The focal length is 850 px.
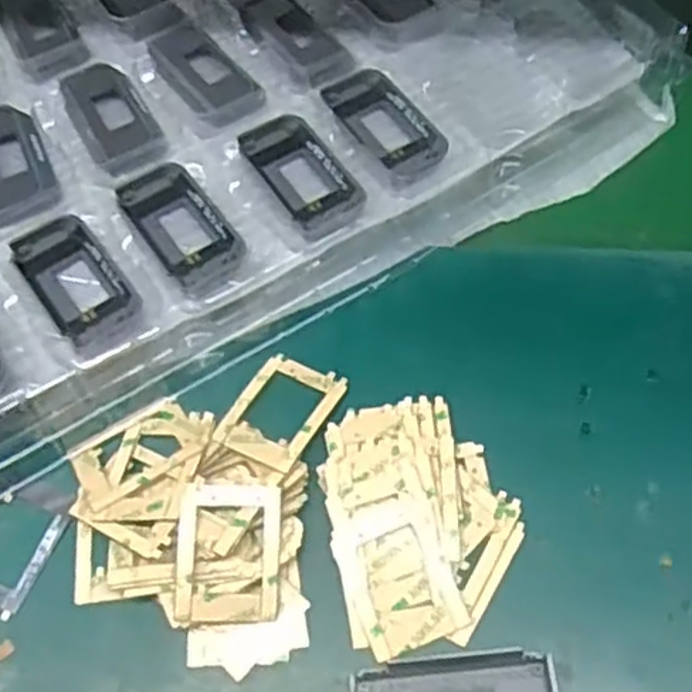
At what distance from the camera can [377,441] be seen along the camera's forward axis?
0.37 metres

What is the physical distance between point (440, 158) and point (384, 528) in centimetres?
18.7

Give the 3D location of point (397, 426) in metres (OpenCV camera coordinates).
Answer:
(0.023, 0.035, 0.373)

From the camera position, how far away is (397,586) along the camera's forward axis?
0.34 m

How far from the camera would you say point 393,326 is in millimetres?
405

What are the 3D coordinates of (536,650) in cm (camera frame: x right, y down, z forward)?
(7.4, 11.7, 33.2)

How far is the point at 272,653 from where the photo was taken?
33.7 centimetres

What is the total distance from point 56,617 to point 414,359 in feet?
0.62

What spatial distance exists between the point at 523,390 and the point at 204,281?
154mm

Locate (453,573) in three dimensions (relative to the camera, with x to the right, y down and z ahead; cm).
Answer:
(4.3, 9.1, 34.4)

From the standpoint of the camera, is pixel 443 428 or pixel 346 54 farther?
pixel 346 54

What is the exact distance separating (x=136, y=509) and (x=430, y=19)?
1.022ft

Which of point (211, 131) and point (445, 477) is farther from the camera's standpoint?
point (211, 131)

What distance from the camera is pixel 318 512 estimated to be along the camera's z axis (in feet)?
1.18

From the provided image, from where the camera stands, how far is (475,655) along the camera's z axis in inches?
13.05

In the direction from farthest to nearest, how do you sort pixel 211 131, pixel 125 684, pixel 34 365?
pixel 211 131 → pixel 34 365 → pixel 125 684

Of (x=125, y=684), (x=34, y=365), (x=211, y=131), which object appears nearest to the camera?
(x=125, y=684)

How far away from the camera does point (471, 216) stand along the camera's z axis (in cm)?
43.3

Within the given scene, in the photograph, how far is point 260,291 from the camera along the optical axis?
1.273 feet

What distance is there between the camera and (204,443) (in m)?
0.37

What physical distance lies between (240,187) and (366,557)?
0.19 meters

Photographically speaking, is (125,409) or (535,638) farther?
(125,409)

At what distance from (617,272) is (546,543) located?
14.3 centimetres
